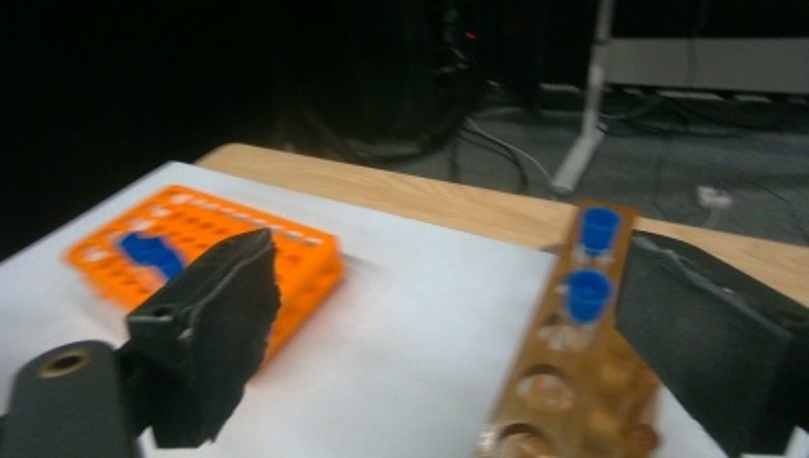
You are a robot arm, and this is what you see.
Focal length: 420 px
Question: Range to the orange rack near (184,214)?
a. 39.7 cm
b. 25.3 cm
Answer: a

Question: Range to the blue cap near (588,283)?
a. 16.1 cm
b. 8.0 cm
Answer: a

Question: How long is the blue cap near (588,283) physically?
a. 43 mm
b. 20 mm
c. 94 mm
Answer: b

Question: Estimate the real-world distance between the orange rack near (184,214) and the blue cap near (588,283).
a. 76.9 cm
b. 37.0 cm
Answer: b

